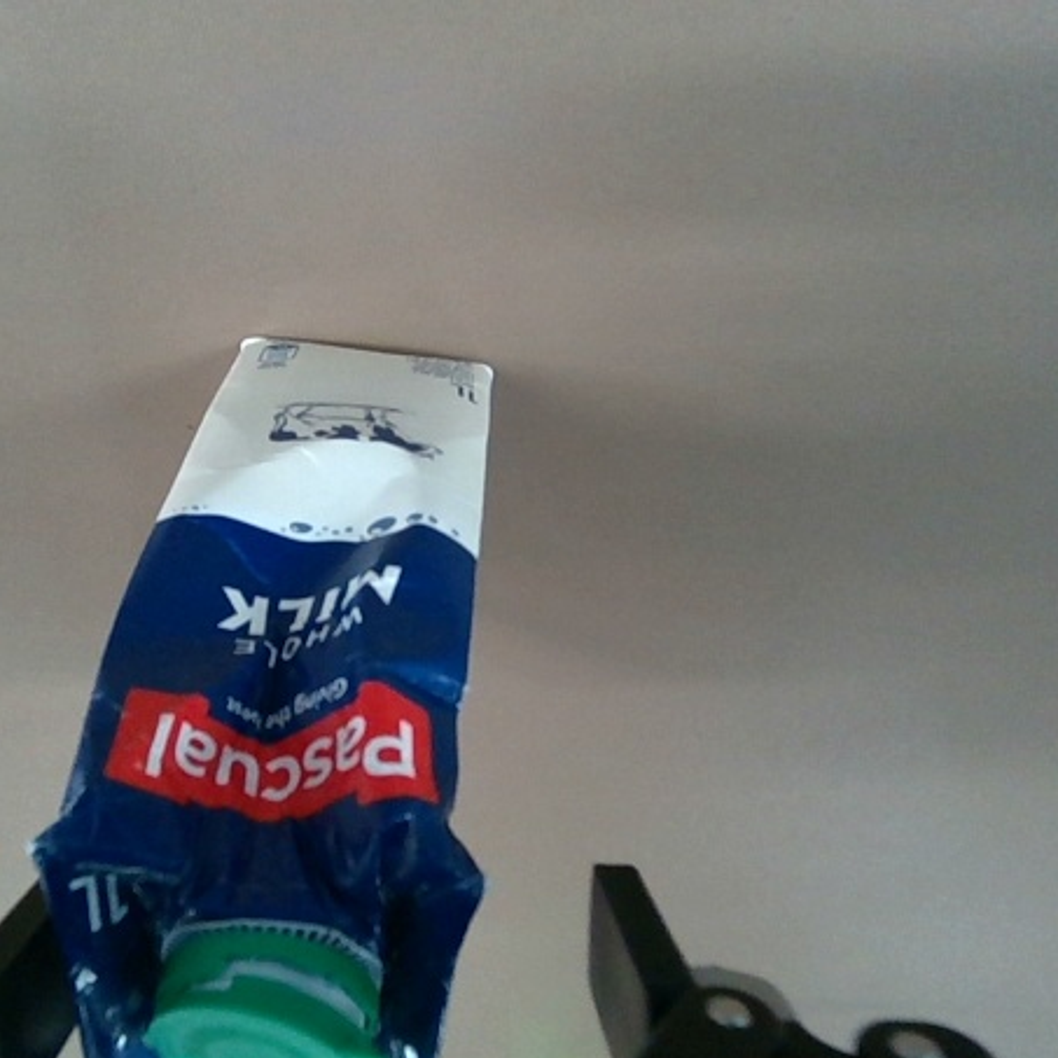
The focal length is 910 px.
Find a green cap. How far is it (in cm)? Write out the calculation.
Pixel: (265, 1014)
Edges: (158, 989), (374, 1042)
Size in pixels = √((374 − 158)² + (1042 − 989)²) = 222 px
Actual size ≈ 2.9 cm
Distance = focal length × actual size ÷ size in pixels = 910 × 2.9 ÷ 222 = 11.9 cm
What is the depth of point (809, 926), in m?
0.40
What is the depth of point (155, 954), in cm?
12.2
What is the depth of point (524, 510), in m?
0.29
